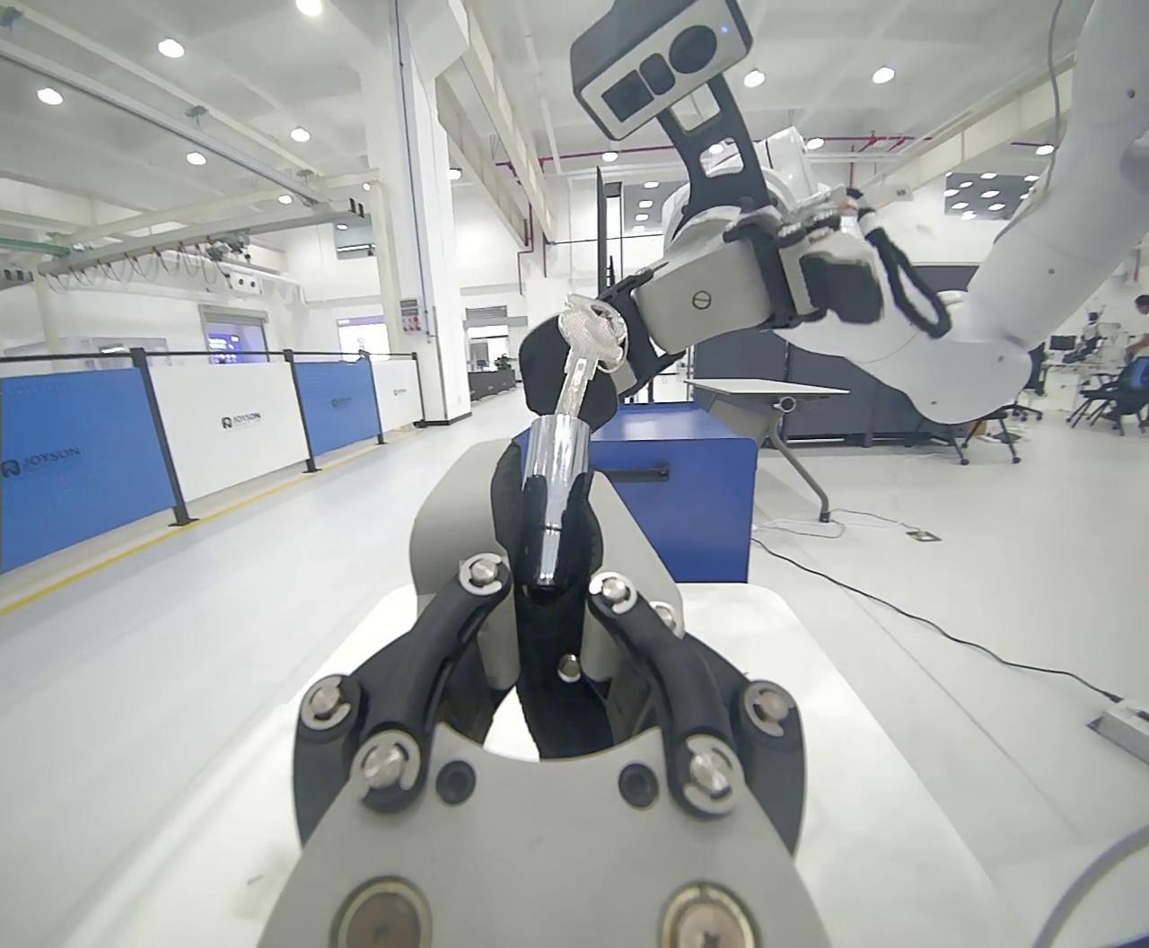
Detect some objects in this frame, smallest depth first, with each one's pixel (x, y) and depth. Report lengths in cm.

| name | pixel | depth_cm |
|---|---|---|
| blue cabinet | [686, 479] | 68.3 |
| white folding table | [756, 409] | 248.2 |
| white barrier panel | [228, 425] | 333.2 |
| blue barrier panel | [337, 399] | 472.4 |
| white barrier panel | [396, 381] | 592.7 |

